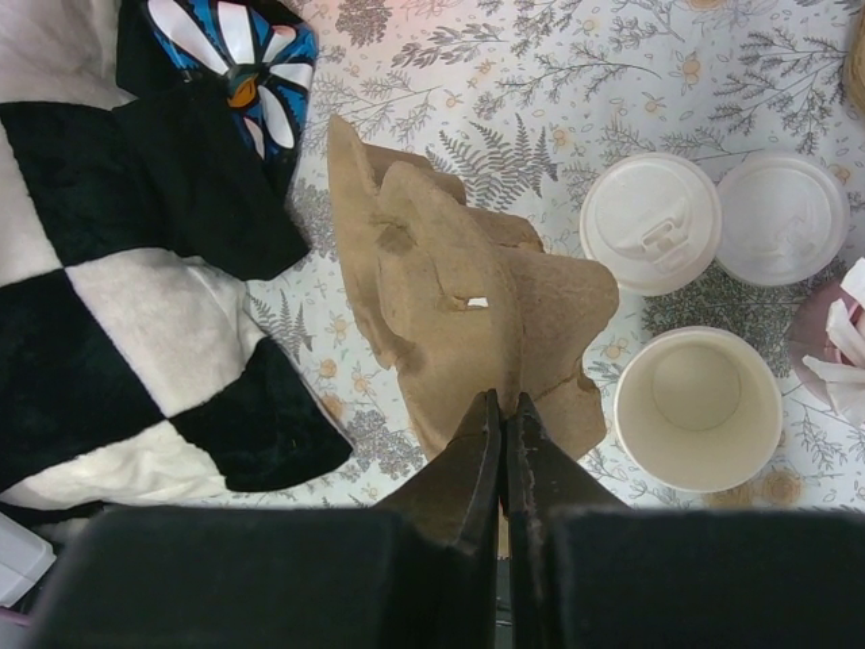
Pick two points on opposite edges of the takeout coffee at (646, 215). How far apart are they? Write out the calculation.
Real size ≈ 8.6 cm
Edges: (603, 175), (704, 268)
Size in pixels = √((704 − 603)² + (268 − 175)²) = 137 px
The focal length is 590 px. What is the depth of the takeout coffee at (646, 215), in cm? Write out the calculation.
Depth = focal length × real size ÷ size in pixels = 590 × 8.6 ÷ 137 = 37.0 cm
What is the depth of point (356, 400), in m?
0.560
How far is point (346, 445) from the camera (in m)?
0.549
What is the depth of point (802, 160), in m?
0.405
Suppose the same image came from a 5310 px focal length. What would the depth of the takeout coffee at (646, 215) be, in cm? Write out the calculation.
Depth = focal length × real size ÷ size in pixels = 5310 × 8.6 ÷ 137 = 333.3 cm
